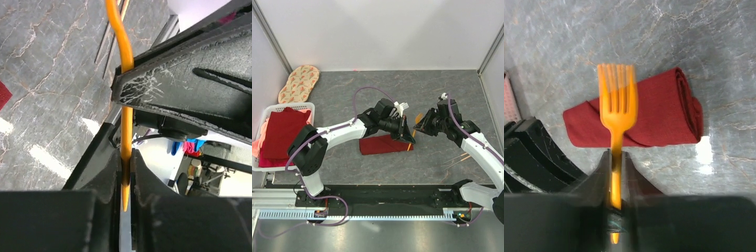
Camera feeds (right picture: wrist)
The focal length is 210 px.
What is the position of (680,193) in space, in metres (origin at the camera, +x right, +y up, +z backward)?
(0.079, -0.104, -0.323)

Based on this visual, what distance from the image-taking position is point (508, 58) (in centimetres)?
53.8

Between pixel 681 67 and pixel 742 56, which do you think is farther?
pixel 681 67

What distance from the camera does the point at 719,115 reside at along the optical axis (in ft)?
0.840

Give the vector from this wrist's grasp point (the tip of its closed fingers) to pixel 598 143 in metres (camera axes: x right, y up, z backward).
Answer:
(-0.048, -0.010, -0.219)

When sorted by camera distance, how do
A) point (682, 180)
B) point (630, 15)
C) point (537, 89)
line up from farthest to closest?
point (537, 89) → point (682, 180) → point (630, 15)

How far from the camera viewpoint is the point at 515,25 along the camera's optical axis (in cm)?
47.3

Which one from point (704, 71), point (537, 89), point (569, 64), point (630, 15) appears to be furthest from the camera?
point (537, 89)

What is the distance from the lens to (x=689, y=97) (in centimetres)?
25.7

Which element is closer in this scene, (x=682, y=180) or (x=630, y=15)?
(x=630, y=15)

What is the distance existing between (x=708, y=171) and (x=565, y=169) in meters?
0.201

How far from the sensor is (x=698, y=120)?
0.861ft

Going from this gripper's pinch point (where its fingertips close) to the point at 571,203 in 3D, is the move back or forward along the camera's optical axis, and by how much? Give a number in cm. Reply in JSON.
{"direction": "back", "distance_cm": 11.6}

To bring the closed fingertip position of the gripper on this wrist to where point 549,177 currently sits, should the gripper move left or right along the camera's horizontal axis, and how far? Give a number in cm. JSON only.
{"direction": "left", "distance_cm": 5.2}

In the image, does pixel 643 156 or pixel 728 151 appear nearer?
pixel 728 151

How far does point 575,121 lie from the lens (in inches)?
15.31

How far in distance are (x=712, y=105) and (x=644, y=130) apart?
0.301 ft

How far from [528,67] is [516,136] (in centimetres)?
40.4

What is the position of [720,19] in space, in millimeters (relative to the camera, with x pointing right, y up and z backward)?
(99, 116, -227)

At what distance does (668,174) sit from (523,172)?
0.236 metres

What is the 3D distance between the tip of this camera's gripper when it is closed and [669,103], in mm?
122

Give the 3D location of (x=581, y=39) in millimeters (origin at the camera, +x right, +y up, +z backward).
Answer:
(-86, 153, -358)

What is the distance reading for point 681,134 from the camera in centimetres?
25.7

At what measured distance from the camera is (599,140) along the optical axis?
0.360 meters

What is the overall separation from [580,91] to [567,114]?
0.053 metres

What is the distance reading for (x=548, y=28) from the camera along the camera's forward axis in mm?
404

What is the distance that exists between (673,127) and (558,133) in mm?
326
